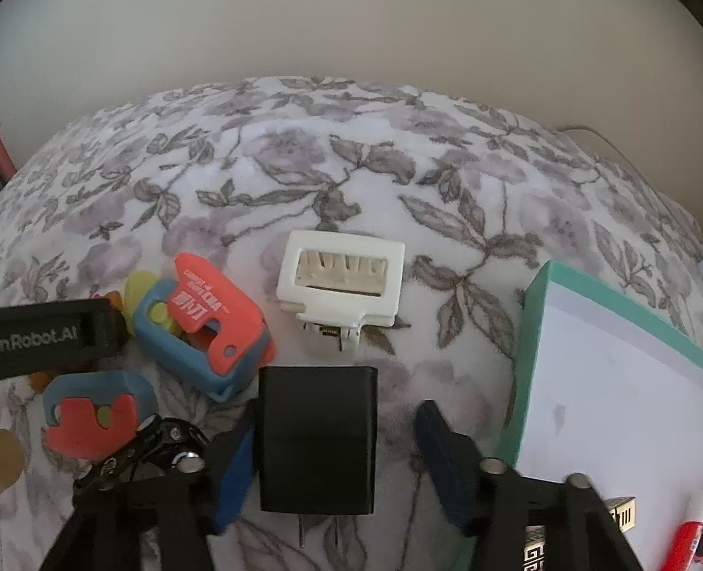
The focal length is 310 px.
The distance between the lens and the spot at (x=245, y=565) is 0.081 m.
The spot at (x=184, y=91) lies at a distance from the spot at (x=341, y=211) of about 0.399 m.
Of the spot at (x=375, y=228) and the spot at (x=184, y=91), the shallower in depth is the spot at (x=375, y=228).
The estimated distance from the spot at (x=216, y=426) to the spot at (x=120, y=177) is 0.266 m.
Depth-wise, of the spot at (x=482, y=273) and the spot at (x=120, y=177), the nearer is the spot at (x=482, y=273).
